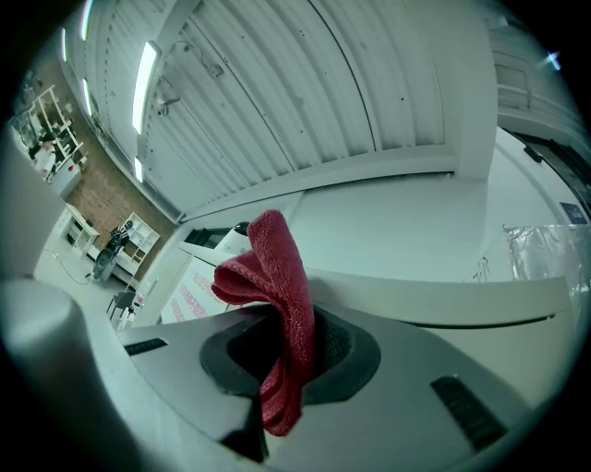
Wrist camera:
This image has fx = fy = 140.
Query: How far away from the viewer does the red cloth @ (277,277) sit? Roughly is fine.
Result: 8 cm
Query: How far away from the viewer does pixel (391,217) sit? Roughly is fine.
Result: 63 cm
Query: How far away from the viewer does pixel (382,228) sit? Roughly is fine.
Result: 63 cm
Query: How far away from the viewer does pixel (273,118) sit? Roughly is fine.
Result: 91 cm
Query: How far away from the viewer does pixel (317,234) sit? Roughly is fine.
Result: 83 cm
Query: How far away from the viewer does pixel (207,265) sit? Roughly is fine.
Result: 24 cm
